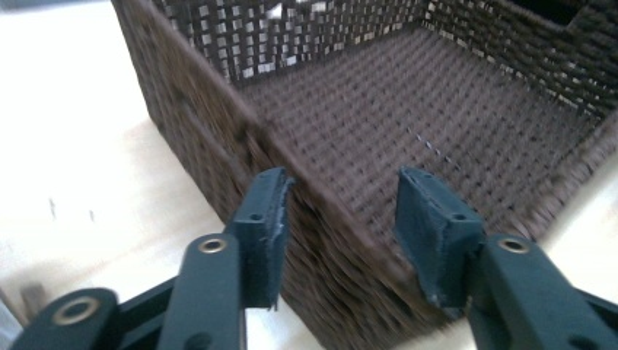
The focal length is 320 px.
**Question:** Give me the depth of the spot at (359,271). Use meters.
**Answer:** Roughly 0.096 meters

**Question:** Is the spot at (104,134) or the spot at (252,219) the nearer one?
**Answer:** The spot at (252,219)

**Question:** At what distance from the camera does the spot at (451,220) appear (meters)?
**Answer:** Roughly 0.072 meters

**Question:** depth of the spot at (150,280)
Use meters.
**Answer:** Roughly 0.195 meters

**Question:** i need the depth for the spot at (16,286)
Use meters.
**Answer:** Roughly 0.183 meters

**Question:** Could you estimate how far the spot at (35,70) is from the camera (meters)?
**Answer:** Roughly 0.296 meters

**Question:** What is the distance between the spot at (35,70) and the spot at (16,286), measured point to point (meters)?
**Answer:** Roughly 0.217 meters

